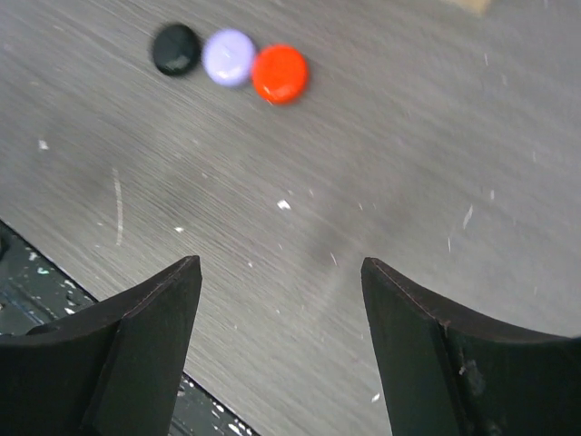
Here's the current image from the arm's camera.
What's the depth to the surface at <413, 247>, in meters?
0.295 m

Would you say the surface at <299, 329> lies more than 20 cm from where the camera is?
yes

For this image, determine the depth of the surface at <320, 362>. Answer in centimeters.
31.4 cm

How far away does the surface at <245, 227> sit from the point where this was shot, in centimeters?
32.9 cm

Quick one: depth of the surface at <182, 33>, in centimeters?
32.3 cm

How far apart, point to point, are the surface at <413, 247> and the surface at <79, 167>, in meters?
0.342 m

